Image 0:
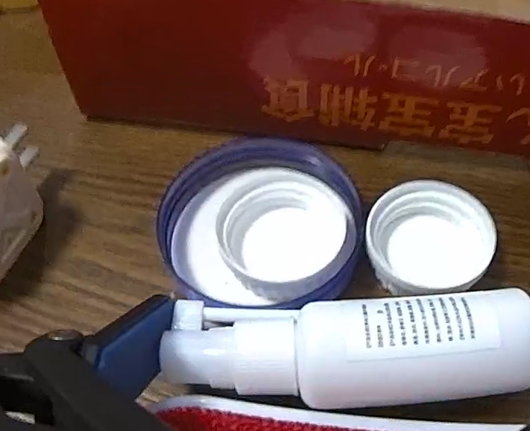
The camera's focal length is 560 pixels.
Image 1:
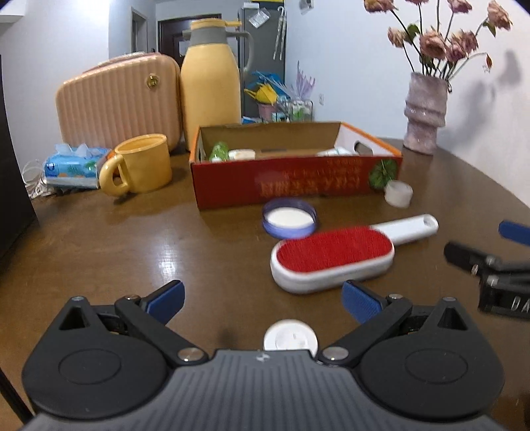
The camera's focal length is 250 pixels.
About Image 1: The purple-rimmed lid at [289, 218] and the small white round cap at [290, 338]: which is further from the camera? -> The purple-rimmed lid, it's more distant.
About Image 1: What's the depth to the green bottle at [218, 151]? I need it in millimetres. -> Depth: 447 millimeters.
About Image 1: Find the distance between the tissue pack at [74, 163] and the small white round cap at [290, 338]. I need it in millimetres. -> I'd say 469 millimeters.
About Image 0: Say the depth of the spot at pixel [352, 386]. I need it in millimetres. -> I'd estimate 127 millimeters.
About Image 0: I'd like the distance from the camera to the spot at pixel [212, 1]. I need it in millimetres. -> Depth: 167 millimeters.
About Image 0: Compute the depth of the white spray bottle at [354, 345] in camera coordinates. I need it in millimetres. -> Approximately 128 millimeters.
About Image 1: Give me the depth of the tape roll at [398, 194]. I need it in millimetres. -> It's roughly 339 millimeters from the lens.
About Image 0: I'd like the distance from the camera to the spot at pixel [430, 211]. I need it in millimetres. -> It's roughly 176 millimeters from the lens.
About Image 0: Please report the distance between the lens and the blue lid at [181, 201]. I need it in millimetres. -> Around 188 millimeters.
